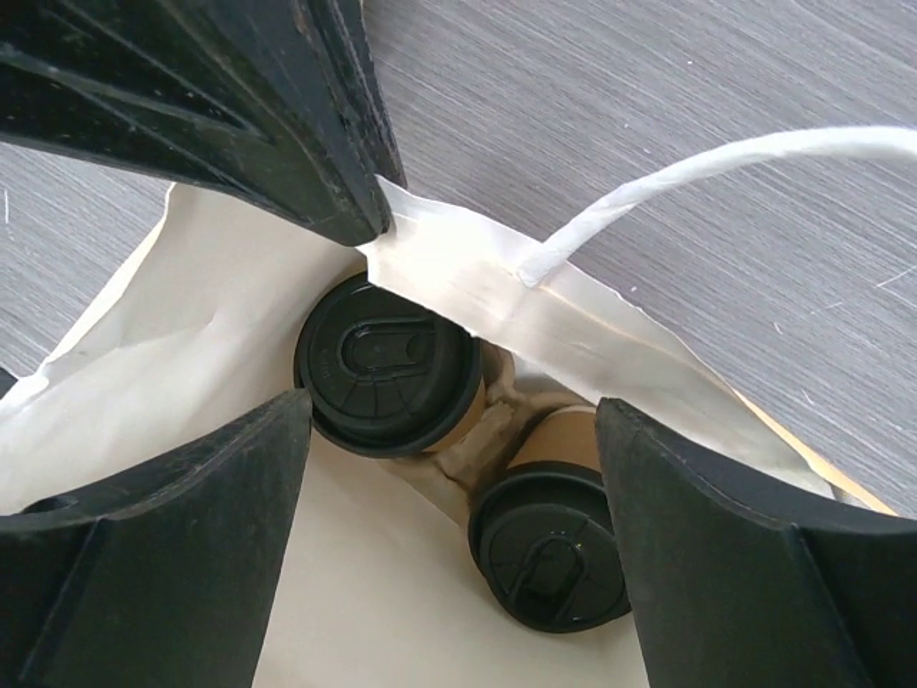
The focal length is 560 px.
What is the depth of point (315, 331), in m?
0.235
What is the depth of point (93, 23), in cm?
7.3
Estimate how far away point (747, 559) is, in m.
0.072
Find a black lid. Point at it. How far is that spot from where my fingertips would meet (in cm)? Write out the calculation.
Where the fingertips would meet: at (450, 411), depth ≈ 14.9 cm
Black lid: at (390, 371), depth ≈ 24.0 cm
Ahead = object depth - fingertip depth = 24.0 - 14.9 = 9.1 cm
Right of the fingertips ≈ -2.7 cm
Down from the fingertips ≈ -0.6 cm
Total distance = √(ahead² + right² + down²) = √(9.1² + (-2.7)² + (-0.6)²) = 9.5 cm
